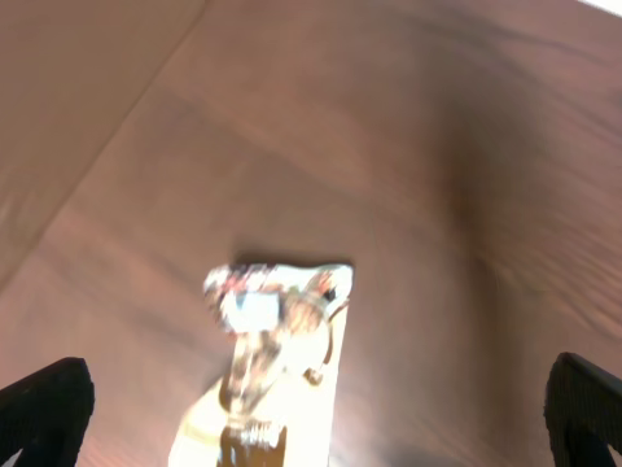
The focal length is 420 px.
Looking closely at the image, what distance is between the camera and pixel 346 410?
44.4cm

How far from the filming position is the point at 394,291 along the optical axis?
18.48 inches

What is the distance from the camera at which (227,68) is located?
1.782 feet

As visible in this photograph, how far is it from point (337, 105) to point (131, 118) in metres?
0.267

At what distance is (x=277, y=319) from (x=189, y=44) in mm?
386

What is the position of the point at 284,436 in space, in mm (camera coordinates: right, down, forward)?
(-28, 211, 434)

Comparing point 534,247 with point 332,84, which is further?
point 332,84

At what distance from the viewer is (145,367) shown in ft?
1.526

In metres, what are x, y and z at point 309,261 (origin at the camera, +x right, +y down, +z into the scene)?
(-0.003, 0.032, 0.482)

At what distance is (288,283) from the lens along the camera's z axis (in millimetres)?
442

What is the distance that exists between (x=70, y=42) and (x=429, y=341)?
61.0 cm

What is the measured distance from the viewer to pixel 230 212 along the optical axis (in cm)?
50.0

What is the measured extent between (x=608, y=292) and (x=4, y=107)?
77.7 cm

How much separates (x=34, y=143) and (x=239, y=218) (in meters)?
0.301

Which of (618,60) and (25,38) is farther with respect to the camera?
(25,38)

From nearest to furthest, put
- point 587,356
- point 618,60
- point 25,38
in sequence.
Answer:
point 587,356, point 618,60, point 25,38

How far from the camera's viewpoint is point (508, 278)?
46.6cm

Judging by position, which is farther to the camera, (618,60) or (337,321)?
(618,60)

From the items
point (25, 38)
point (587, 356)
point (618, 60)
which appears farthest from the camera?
point (25, 38)

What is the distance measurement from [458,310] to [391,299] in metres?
0.071

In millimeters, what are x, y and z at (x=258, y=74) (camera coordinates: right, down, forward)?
(-68, -204, 538)

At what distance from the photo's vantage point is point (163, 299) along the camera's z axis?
48.1 cm

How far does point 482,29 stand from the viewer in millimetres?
532
